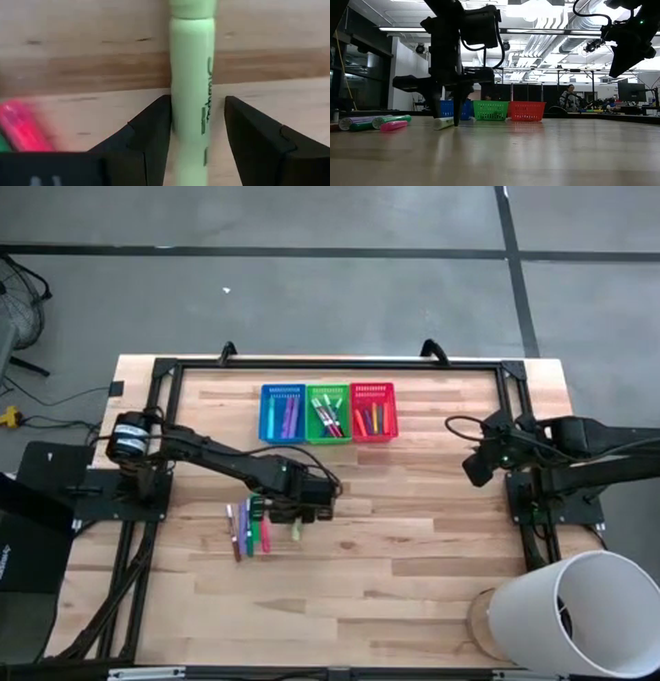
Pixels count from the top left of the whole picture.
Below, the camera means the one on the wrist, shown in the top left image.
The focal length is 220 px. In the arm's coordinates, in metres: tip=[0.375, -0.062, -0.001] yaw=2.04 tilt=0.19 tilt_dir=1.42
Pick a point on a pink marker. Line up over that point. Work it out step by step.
Pink marker: pixel (21, 129)
Where the gripper would land: (200, 107)
Offset right in the image ≈ -0.080 m
Offset up in the image ≈ 0.000 m
Image right, in the arm's axes = (cos(yaw), sin(yaw)) = (cos(2.04), sin(2.04)) = (-0.452, 0.892)
Image up, in the arm's axes = (-sin(yaw), cos(yaw)) = (-0.892, -0.452)
Move = offset right × image right + offset up × image up = -0.080 × (-0.452, 0.892) + 0.000 × (-0.892, -0.452) = (0.036, -0.071) m
New position = tip + move = (0.375, -0.062) + (0.036, -0.071) = (0.411, -0.133) m
Length of the move = √(0.036² + (-0.071)²) = 0.080 m
Lined up already (within 0.02 m)? 0.080 ≥ 0.02, so no
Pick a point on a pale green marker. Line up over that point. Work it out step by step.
Pale green marker: pixel (192, 46)
Where the gripper would land: (200, 107)
Offset right in the image ≈ -0.008 m
Offset up in the image ≈ 0.038 m
Image right, in the arm's axes = (cos(yaw), sin(yaw)) = (cos(2.04), sin(2.04)) = (-0.452, 0.892)
Image up, in the arm's axes = (-sin(yaw), cos(yaw)) = (-0.892, -0.452)
Move = offset right × image right + offset up × image up = -0.008 × (-0.452, 0.892) + 0.038 × (-0.892, -0.452) = (-0.030, -0.024) m
New position = tip + move = (0.375, -0.062) + (-0.030, -0.024) = (0.345, -0.086) m
Length of the move = √((-0.030)² + (-0.024)²) = 0.038 m
Lined up already (within 0.02 m)? 0.038 ≥ 0.02, so no
